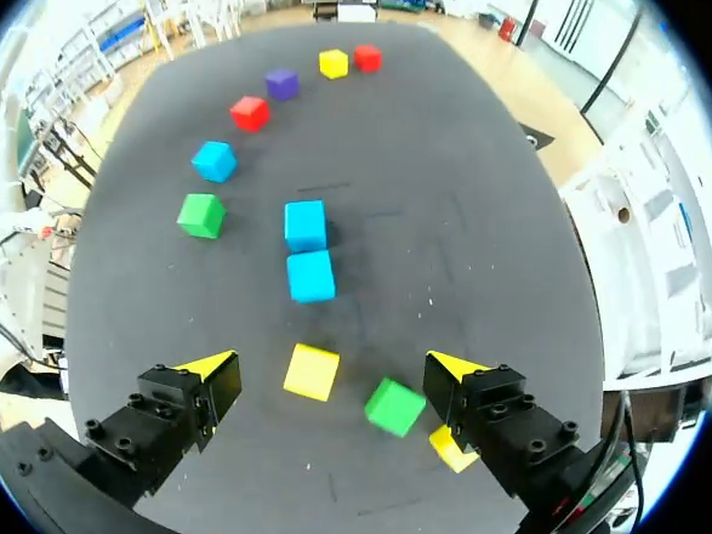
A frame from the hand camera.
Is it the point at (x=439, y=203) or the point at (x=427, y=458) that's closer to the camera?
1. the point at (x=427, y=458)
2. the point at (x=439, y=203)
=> 1
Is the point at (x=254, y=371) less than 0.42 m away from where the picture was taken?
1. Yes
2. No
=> 1
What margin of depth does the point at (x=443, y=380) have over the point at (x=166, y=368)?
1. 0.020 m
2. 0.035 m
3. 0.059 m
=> 1
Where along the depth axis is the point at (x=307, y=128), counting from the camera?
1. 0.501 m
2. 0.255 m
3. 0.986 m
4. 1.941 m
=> 2
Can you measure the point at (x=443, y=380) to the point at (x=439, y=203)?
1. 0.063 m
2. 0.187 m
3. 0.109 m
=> 2
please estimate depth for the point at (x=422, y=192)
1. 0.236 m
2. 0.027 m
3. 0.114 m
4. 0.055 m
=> 1
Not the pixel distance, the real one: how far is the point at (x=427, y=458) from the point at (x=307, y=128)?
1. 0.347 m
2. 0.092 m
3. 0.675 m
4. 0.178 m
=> 1
